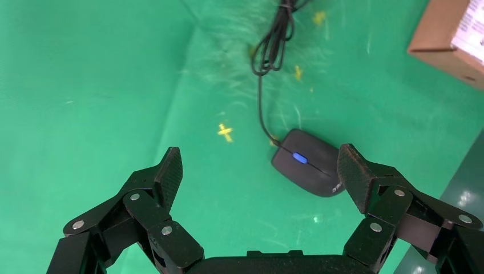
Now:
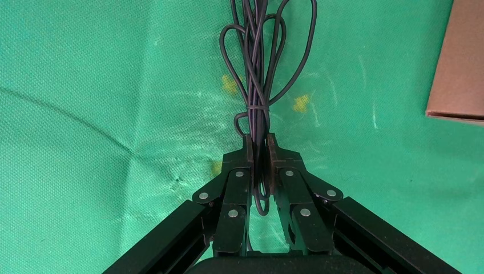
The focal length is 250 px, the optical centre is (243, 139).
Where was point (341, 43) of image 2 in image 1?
out of view
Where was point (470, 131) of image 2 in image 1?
[437, 76]
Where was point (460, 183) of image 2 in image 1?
[421, 116]
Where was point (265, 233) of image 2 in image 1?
[275, 112]
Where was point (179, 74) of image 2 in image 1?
out of view
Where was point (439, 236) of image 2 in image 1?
[397, 156]
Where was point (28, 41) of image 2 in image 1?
out of view
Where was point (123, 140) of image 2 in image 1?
[195, 10]
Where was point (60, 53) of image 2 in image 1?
out of view
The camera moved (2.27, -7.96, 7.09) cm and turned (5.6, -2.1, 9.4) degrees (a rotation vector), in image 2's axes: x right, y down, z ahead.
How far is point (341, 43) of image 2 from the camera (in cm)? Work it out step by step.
Match in image 1: out of view, so can't triangulate
Depth ≈ 17.3 cm
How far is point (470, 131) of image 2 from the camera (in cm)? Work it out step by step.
Match in image 1: (437, 76)
Lens distortion: small
Without the rotation = (437, 76) rotated by (-5.6, 2.1, -9.4) degrees = (436, 69)
Shift in y = 69 - 131 = -62 px
Pixels from centre = 69 - 139 = -70 px
Depth = (focal length · move down - pixels from centre · move ahead) / shift = (250 · (-7.96) - (-70) · 7.09) / (-62) = (-1990 - (-496.3)) / (-62) = -1493.7 / (-62) = 24.1 cm
